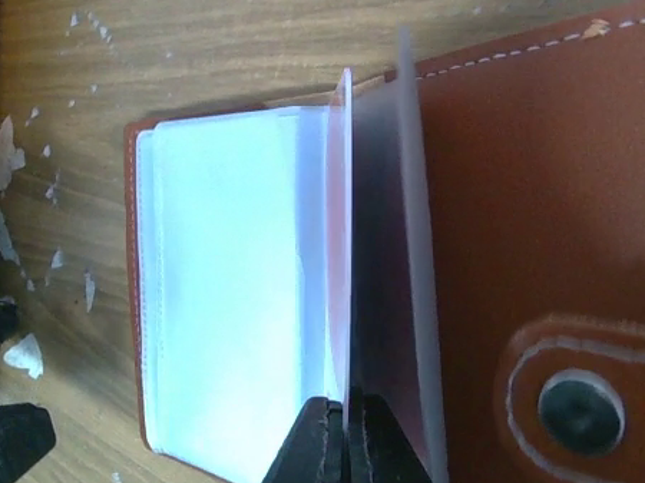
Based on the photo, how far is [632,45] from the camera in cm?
9.0

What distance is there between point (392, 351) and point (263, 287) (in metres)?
0.034

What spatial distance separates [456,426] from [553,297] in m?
0.034

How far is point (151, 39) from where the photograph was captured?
0.176 metres

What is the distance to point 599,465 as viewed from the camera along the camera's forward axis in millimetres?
90

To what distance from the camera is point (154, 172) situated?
0.504 feet

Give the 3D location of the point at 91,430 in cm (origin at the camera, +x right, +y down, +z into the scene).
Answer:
(-8.5, 6.9, 20.8)

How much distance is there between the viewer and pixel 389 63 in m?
0.124

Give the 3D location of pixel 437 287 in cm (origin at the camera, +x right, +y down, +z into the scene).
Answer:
(2.3, 0.9, 11.1)

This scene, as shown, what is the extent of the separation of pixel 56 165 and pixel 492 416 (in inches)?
7.19

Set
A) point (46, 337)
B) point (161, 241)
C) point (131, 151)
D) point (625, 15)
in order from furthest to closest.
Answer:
1. point (46, 337)
2. point (131, 151)
3. point (161, 241)
4. point (625, 15)

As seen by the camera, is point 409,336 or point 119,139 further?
point 119,139

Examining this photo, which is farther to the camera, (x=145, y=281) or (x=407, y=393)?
(x=145, y=281)

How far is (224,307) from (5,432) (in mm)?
78

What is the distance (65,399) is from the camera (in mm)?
219

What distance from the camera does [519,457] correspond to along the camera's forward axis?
0.100 meters

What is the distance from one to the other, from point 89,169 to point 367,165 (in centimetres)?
12.6

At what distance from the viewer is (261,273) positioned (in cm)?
12.8

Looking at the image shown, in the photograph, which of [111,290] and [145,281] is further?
[111,290]

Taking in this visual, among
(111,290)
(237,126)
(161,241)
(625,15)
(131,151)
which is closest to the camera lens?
(625,15)

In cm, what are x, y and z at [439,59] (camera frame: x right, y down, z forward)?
(2.4, -3.8, 11.5)

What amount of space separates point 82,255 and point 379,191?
13.6 cm

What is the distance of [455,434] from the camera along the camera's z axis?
0.111 meters
